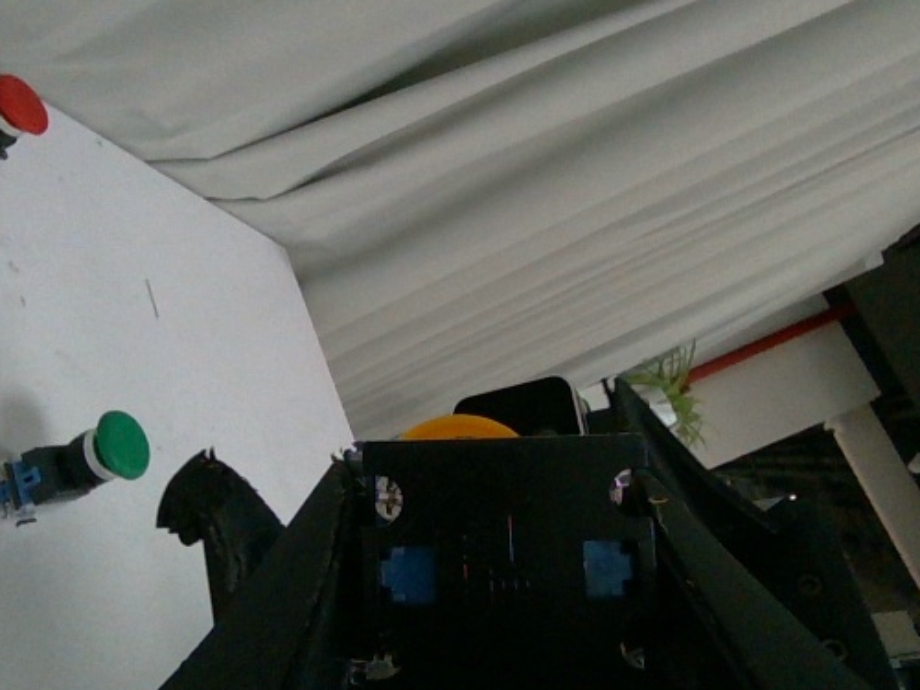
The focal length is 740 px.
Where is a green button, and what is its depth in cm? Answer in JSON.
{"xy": [124, 448], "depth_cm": 38.3}
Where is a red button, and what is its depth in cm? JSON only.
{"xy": [17, 98], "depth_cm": 42.7}
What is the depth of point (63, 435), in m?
0.45
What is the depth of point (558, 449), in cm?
8.7
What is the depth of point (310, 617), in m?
0.07
